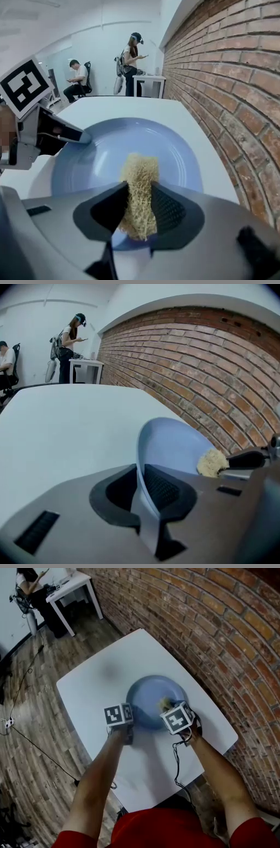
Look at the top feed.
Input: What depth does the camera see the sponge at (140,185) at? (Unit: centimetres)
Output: 9.7 centimetres
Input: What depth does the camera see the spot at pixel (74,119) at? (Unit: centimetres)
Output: 29.0 centimetres
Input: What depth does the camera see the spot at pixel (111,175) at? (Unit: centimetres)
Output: 15.4 centimetres
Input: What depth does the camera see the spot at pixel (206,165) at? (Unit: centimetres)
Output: 17.2 centimetres
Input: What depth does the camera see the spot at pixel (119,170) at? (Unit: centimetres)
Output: 16.1 centimetres
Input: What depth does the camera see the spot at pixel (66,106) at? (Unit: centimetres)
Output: 246.1 centimetres
